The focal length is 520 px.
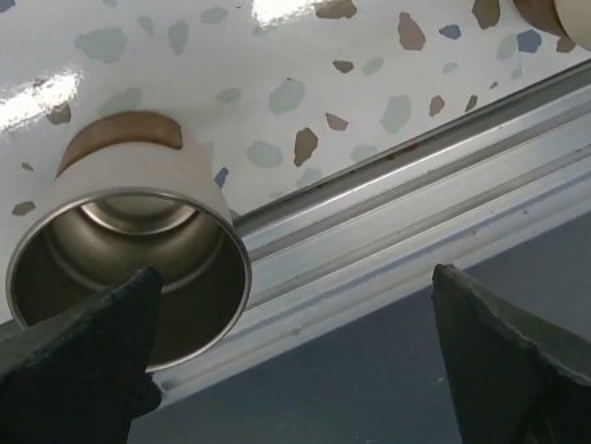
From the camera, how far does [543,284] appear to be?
13.73 inches

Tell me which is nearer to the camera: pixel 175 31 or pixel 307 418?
pixel 175 31

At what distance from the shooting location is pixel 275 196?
26.9 centimetres

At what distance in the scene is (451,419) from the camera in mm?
402

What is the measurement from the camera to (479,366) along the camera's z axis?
0.106m

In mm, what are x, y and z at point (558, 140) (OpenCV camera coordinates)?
(152, -47, 290)

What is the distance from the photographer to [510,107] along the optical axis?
274 mm

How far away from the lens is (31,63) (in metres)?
0.211

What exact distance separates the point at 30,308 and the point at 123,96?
0.097 m

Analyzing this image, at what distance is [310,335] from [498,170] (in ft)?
0.487

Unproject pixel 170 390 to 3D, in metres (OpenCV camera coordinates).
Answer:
(-0.074, 0.099, 0.319)

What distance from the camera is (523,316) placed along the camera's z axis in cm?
10.1

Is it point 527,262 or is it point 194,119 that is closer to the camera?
point 194,119

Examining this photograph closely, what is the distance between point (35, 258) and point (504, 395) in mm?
155

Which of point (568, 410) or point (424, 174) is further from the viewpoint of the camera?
point (424, 174)

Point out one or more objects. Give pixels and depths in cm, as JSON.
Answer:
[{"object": "aluminium rail", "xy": [451, 198], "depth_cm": 29.3}]

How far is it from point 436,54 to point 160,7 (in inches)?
5.13

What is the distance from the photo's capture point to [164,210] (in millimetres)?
252
